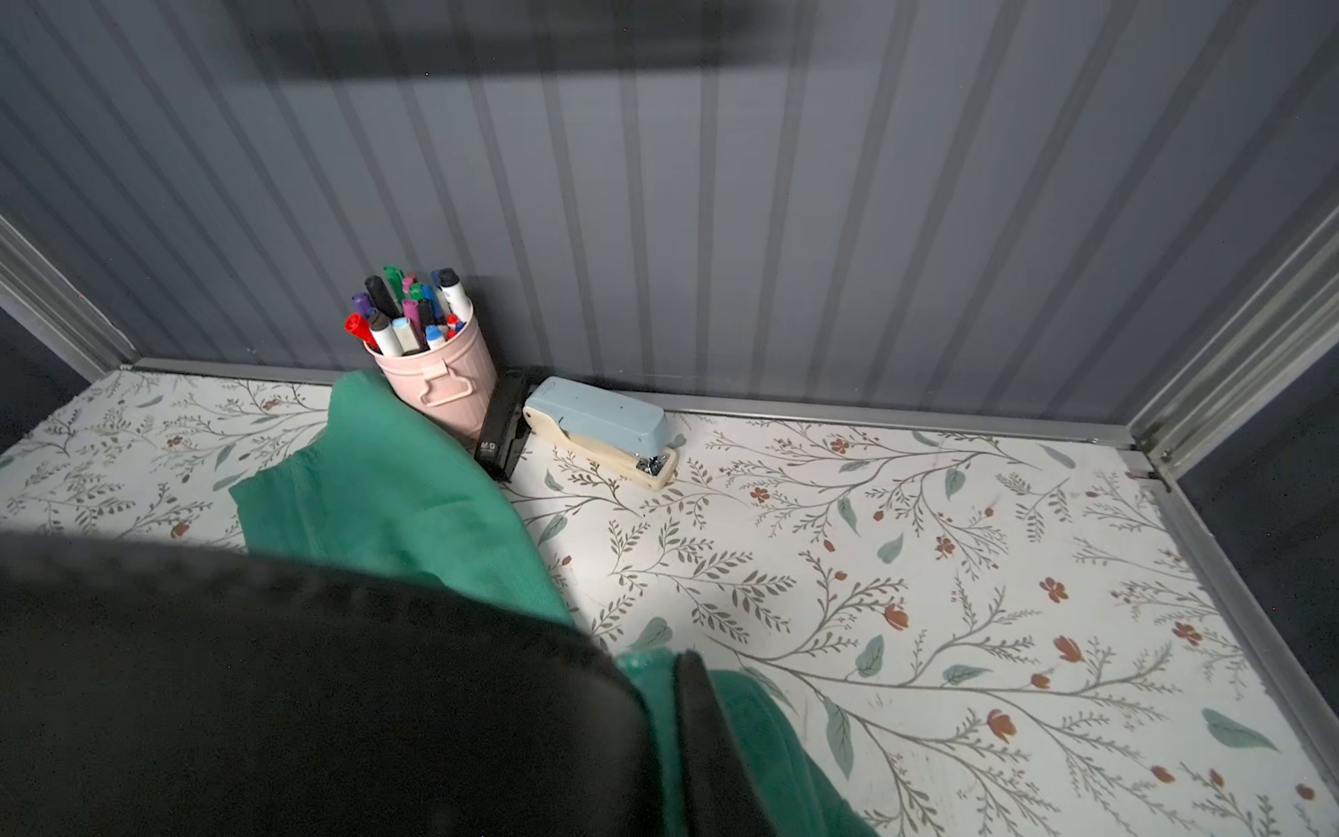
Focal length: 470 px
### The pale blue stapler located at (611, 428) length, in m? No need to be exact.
Probably 0.15 m.

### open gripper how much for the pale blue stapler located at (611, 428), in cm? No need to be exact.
Probably around 7 cm.

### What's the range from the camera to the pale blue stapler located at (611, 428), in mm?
That's 398 mm.

